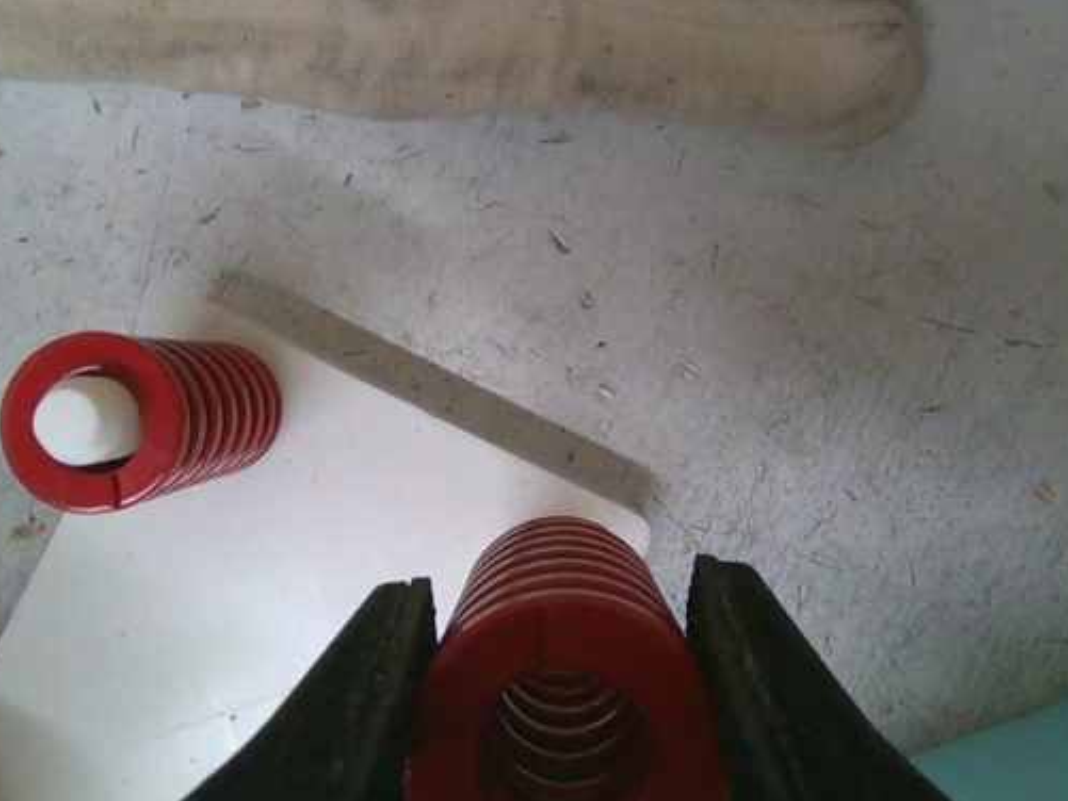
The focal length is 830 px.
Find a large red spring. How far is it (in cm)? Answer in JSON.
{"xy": [563, 723], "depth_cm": 9.6}
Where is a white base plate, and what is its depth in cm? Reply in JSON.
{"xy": [171, 618], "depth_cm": 17.9}
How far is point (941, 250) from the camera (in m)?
0.202
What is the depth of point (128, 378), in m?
0.131
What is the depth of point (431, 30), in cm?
17.8
